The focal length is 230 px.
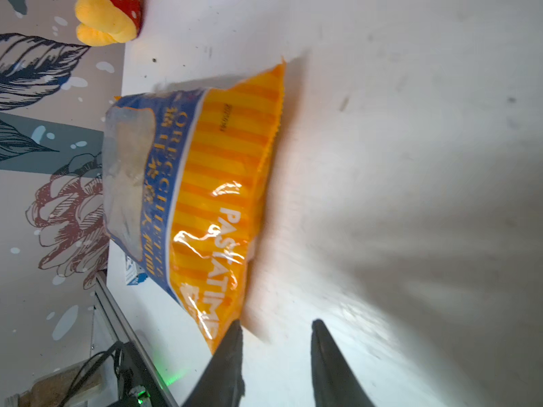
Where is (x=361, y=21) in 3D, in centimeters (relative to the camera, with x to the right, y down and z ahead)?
(4.8, -9.1, 11.9)

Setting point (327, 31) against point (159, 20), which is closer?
point (327, 31)

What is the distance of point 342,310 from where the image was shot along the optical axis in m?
0.126

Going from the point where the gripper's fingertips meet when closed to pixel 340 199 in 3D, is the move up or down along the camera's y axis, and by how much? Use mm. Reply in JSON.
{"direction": "up", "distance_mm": 51}

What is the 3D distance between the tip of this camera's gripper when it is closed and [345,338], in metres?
0.053

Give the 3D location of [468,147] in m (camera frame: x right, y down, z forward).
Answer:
(0.079, -0.021, 0.089)

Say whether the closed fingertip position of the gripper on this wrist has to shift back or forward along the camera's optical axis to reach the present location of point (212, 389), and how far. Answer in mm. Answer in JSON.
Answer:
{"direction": "back", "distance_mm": 33}

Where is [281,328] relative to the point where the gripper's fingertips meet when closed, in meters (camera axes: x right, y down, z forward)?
(0.005, 0.030, 0.060)

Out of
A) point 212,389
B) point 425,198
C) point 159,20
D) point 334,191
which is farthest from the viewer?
point 159,20

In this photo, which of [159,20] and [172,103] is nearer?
[172,103]

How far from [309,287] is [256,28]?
181mm

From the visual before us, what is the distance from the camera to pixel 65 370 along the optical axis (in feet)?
1.307

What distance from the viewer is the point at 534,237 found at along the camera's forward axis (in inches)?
3.06

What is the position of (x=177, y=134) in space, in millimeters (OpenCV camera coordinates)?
(-64, -44, 158)

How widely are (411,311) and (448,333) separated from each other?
0.014 metres

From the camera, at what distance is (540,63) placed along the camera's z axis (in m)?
0.076

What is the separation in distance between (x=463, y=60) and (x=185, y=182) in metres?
0.152

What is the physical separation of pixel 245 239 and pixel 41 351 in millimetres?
587

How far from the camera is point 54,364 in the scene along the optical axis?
47.7cm

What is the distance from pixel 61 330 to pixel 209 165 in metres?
0.570

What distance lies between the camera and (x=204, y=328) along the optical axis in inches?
5.88

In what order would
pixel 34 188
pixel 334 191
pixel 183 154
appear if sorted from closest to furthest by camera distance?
pixel 334 191, pixel 183 154, pixel 34 188

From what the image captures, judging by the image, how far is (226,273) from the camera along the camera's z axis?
5.88 inches

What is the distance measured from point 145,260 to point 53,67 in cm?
41.9

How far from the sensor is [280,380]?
15.6 centimetres

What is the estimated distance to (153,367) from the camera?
292 mm

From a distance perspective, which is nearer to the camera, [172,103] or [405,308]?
[405,308]
